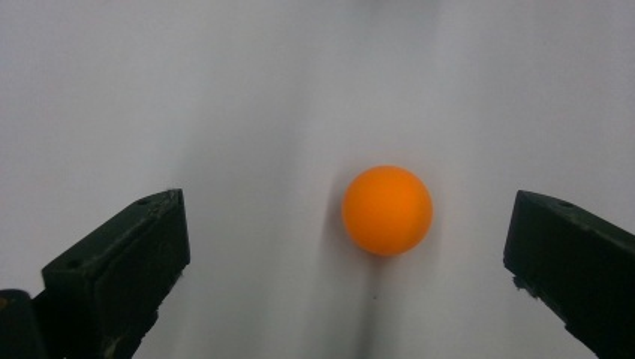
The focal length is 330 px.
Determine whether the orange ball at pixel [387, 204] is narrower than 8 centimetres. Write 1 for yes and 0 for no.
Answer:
1
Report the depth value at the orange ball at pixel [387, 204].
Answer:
Approximately 13.6 centimetres.
